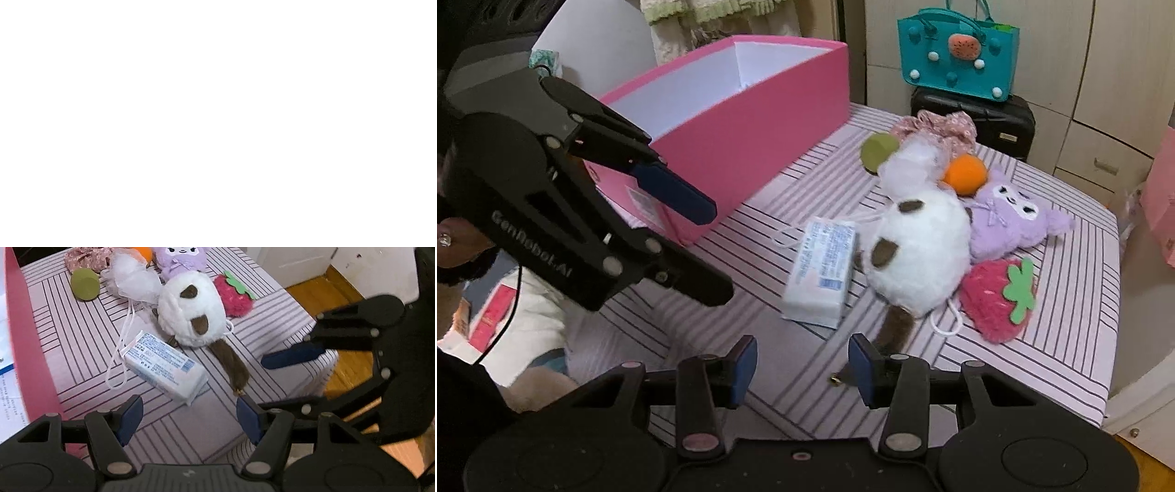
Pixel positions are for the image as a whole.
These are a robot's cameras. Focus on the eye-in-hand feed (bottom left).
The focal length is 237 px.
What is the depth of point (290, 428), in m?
0.086
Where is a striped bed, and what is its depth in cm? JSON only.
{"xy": [232, 257], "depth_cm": 39.9}
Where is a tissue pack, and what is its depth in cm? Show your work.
Pixel: (165, 370)
Edge pixels: (152, 386), (175, 349)
Size in pixels = √((175 - 152)² + (386 - 349)²) = 44 px
Physical size ≈ 4.6 cm
Distance from the camera = focal length · physical size / size in pixels = 237 · 4.6 / 44 = 24.8 cm
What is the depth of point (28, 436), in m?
0.070
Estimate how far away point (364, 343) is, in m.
0.145
